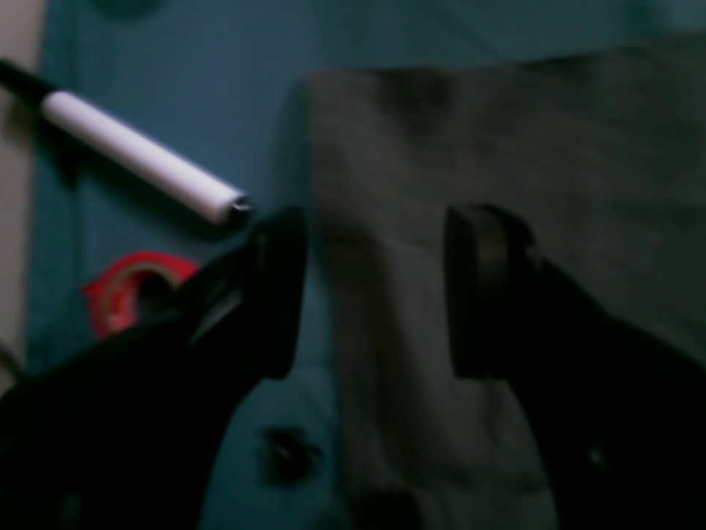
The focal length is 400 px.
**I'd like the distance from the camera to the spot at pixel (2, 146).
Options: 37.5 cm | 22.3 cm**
22.3 cm

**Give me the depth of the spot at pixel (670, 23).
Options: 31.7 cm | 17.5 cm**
17.5 cm

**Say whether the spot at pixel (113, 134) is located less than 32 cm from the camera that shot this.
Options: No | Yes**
Yes

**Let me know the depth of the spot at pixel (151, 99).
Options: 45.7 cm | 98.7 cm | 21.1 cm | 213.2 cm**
21.1 cm

